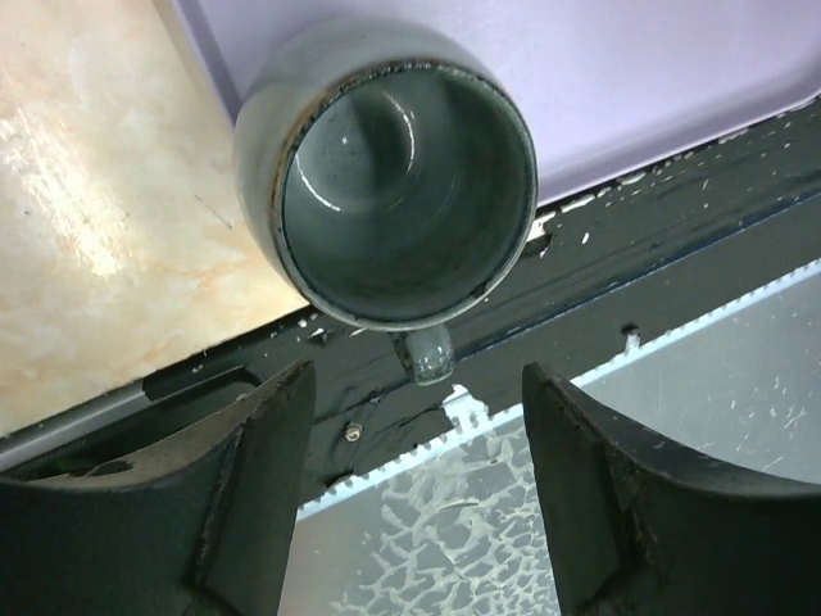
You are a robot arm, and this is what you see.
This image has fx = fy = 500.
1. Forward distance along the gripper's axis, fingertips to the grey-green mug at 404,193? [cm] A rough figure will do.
10 cm.
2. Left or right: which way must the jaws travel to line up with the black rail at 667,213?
Right.
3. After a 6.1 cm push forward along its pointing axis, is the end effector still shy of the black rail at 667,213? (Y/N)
Y.
